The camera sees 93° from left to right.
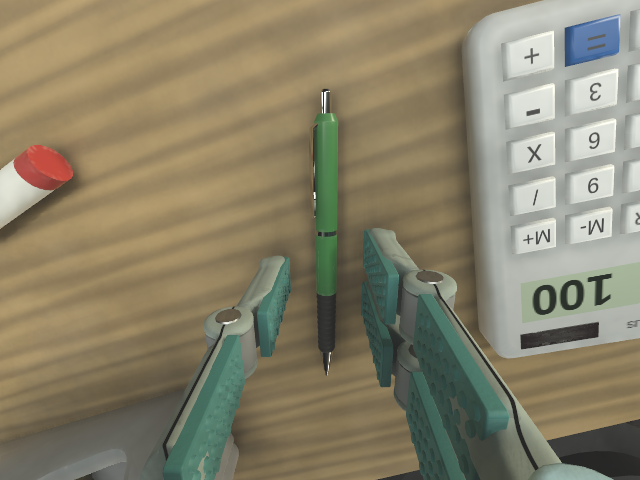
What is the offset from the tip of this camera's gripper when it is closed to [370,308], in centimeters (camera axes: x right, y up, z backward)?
(1.8, -0.6, 0.3)

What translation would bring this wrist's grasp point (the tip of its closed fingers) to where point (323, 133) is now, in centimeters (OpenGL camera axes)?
(-0.1, 6.4, 0.7)

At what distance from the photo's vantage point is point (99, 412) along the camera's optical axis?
18.7 cm

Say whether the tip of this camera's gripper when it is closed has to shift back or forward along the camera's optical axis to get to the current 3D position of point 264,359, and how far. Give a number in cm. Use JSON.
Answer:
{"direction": "forward", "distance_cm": 4.3}

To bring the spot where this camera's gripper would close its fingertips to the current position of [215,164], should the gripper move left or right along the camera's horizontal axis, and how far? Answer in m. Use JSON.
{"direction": "left", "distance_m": 0.049}

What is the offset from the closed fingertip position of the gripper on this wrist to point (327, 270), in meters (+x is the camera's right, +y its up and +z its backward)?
(0.001, 0.008, -0.013)

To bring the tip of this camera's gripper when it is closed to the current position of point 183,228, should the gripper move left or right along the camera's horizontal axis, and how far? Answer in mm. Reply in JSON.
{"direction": "left", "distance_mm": 68}

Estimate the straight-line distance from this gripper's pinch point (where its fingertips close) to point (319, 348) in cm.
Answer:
4.6

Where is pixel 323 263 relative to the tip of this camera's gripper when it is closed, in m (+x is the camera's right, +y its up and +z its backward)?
(-0.001, 0.011, -0.012)

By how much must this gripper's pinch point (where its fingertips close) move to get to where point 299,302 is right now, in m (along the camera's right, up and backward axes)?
(-0.013, -0.011, -0.030)

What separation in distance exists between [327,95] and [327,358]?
126 mm

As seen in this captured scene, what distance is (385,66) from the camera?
12.3 cm

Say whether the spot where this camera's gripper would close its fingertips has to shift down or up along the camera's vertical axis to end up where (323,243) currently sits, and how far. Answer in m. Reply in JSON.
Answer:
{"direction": "up", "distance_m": 0.020}

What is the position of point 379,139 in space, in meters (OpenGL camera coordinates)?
(0.026, 0.043, -0.132)

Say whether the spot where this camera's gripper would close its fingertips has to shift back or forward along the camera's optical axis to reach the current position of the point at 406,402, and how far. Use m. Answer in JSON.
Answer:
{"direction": "back", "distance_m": 0.031}

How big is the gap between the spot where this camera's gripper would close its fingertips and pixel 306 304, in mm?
34

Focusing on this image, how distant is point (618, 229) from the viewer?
0.125 metres

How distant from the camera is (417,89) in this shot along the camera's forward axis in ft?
0.410
